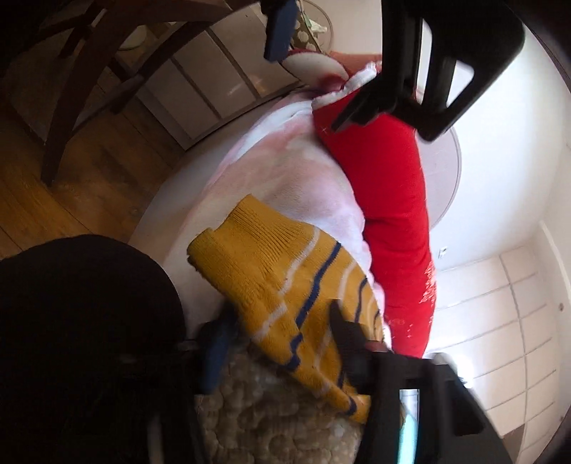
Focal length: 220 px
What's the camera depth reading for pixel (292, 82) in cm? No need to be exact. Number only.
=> 48
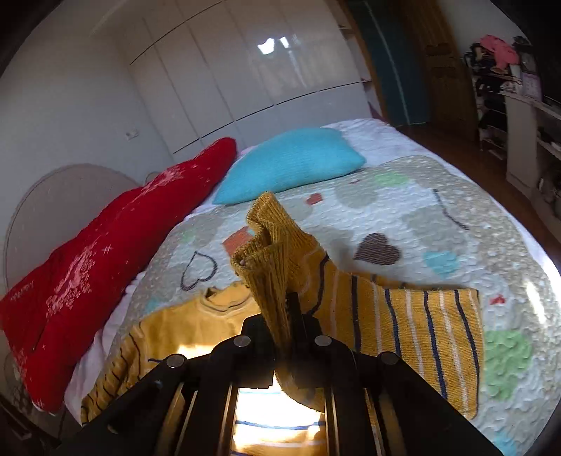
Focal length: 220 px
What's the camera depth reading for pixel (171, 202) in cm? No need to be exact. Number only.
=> 71
